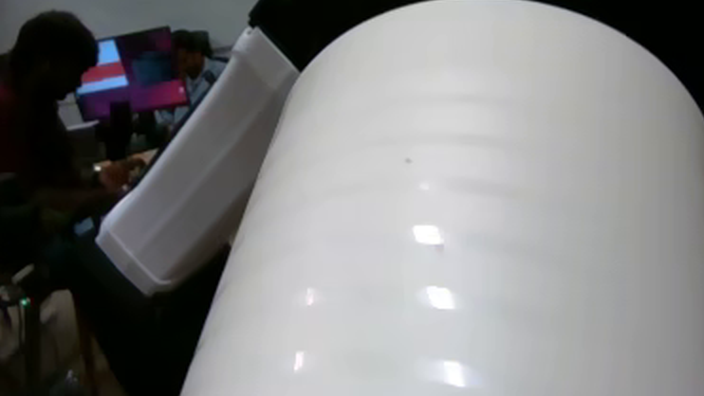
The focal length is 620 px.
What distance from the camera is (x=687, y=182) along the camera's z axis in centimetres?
7.6

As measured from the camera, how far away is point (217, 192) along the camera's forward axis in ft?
1.021

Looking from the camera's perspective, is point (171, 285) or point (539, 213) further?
point (171, 285)

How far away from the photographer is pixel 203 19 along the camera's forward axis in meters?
4.295

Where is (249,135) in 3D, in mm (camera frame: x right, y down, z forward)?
(-47, -29, 288)

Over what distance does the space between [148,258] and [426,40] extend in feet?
0.981

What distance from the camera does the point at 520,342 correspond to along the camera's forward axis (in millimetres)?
57

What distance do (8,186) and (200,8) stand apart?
273.5 cm

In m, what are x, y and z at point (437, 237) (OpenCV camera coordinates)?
(0.009, 0.004, 0.063)

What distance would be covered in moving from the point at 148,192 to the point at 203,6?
4.254m

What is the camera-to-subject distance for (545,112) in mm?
72

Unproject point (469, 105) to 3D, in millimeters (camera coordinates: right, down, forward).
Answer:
(14, -11, 73)

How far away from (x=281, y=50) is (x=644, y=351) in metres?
0.223

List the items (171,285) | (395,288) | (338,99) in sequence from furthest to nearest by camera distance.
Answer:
(171,285) → (338,99) → (395,288)

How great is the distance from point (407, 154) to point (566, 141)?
1.9 centimetres

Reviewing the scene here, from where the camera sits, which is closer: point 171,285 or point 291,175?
point 291,175

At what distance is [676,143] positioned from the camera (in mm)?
78

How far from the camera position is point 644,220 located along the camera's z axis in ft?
0.221

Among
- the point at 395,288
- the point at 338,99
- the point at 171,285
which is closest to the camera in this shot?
the point at 395,288

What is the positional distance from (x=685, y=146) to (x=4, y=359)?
2.858m

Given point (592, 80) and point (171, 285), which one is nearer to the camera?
point (592, 80)

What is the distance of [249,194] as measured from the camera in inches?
12.07

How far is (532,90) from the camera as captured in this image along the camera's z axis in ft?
0.243
